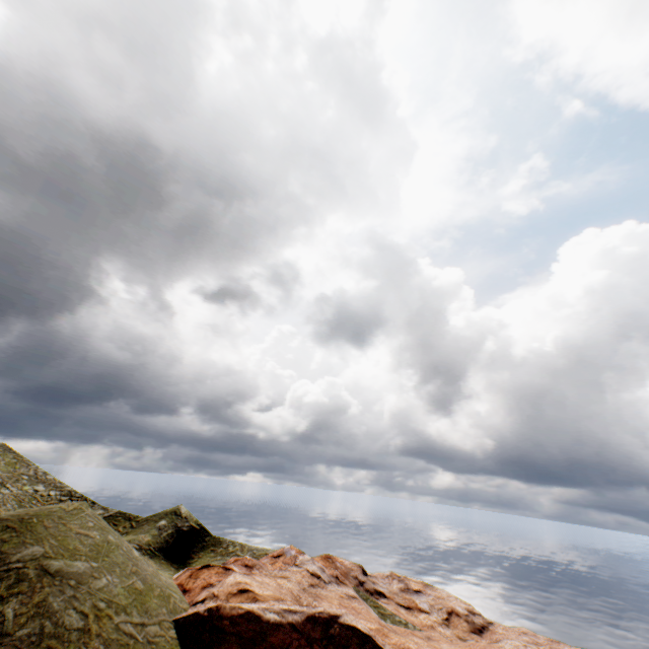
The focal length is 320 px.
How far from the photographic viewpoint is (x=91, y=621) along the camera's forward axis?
590 inches

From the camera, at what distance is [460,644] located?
29516 millimetres

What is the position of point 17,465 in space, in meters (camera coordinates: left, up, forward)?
(40.68, -18.76, 43.03)

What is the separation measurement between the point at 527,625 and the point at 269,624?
78.7m

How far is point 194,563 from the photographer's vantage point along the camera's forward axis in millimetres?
33281

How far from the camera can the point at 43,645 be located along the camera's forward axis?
13.3 metres

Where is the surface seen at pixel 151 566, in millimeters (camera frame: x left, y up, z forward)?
(11847, -16572, 22234)

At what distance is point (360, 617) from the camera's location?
2528 centimetres

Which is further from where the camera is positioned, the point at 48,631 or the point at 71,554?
the point at 71,554

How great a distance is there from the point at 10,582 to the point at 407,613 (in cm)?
3483

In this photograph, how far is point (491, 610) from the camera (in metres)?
71.0

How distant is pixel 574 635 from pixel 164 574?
8454 cm

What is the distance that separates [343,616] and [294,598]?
6.50m

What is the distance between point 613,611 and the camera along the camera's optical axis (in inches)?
3147

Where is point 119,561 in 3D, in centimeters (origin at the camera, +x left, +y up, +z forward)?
(1203, -1388, 1902)

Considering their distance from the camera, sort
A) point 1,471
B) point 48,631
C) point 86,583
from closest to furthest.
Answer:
point 48,631
point 86,583
point 1,471

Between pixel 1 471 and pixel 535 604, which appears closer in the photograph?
pixel 1 471

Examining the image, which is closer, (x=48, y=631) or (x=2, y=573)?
(x=48, y=631)

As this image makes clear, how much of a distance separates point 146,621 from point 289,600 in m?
10.3

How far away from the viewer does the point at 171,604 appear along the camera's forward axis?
1938cm

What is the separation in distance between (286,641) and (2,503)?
36.6 m

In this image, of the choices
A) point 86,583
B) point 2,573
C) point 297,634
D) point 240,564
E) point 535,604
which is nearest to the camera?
point 2,573

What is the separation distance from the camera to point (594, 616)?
75.7 meters
